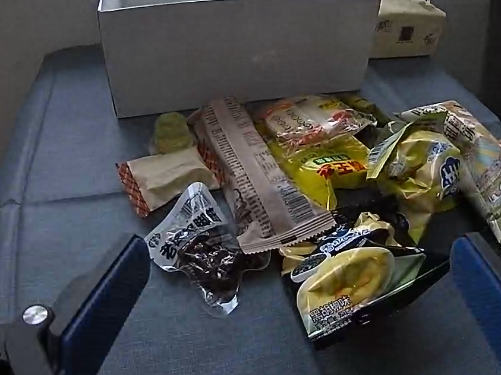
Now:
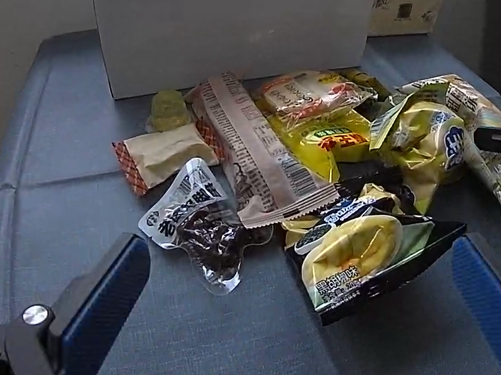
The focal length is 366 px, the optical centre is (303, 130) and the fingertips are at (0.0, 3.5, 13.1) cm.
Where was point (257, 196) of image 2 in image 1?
[256, 221]
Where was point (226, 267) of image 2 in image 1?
[225, 291]
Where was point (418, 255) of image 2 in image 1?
[409, 285]
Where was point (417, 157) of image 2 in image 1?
[413, 187]
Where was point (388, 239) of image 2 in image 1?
[380, 270]
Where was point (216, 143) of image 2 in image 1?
[217, 168]
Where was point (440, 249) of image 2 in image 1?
[431, 279]
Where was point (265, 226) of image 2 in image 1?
[263, 252]
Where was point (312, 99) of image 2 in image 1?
[312, 126]
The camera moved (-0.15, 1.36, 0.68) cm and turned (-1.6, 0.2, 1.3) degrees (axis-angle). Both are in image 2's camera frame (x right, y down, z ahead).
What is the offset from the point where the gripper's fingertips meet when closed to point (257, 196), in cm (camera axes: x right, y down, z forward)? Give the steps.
Match in image 1: (256, 221)
Lens distortion: too large to triangulate
Depth ≈ 25.8 cm
Right of the camera = (x - centre x) * depth / focal length = (257 - 303) * 25.8 / 366 = -3.2 cm
Down from the camera = (y - centre y) * depth / focal length = (196 - 130) * 25.8 / 366 = 4.7 cm
From the fingertips = (right, down, depth) - fingertips = (-3.2, 4.7, 25.8) - (0.0, 3.5, 13.1) = (-3.2, 1.2, 12.7) cm
Is that point where the fingertips would close? no
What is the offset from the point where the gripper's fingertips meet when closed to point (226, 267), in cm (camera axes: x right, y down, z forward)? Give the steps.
Match in image 1: (225, 291)
Lens distortion: too large to triangulate
Depth ≈ 21.9 cm
Right of the camera ≈ -4.9 cm
Down from the camera ≈ 8.8 cm
From the fingertips = (right, down, depth) - fingertips = (-4.9, 8.8, 21.9) - (0.0, 3.5, 13.1) = (-4.9, 5.3, 8.8) cm
Is that point where the fingertips would close? no
